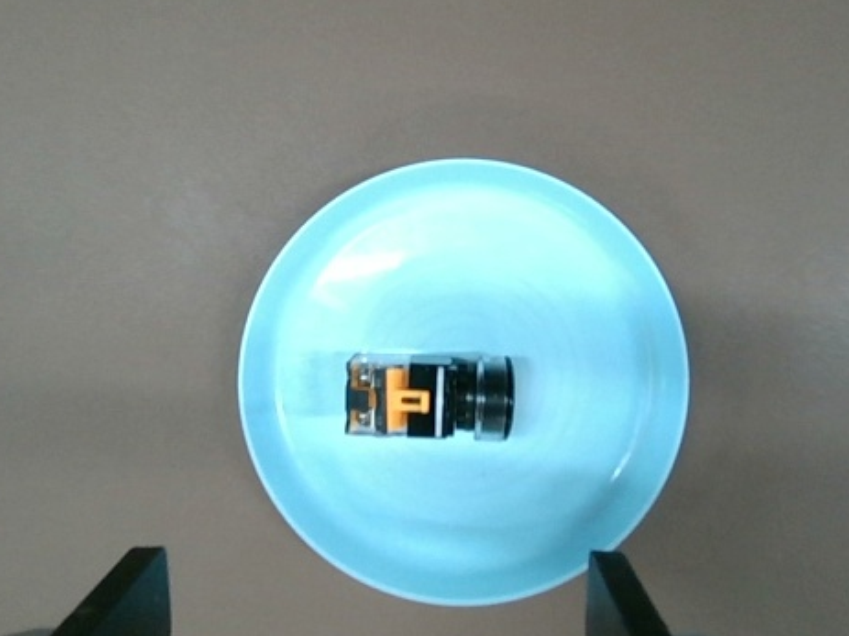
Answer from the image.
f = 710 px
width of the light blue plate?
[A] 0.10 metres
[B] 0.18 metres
[B] 0.18 metres
